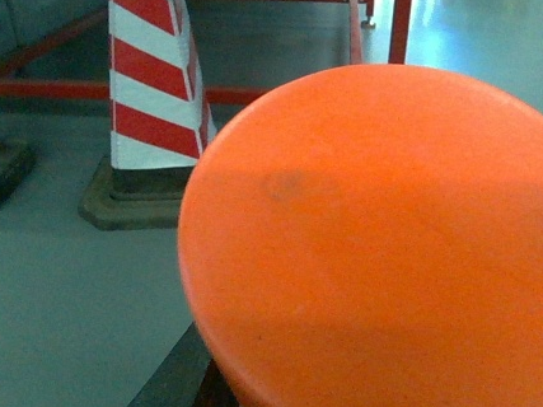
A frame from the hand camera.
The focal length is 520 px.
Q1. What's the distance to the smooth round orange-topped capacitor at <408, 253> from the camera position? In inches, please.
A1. That's 2.8in.

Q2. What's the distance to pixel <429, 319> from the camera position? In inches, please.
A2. That's 2.7in.

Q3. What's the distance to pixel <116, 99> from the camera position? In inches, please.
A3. That's 41.9in.

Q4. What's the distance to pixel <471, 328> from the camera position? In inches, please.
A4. That's 2.6in.

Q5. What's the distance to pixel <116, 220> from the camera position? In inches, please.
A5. That's 43.6in.

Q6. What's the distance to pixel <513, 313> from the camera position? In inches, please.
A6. That's 2.6in.

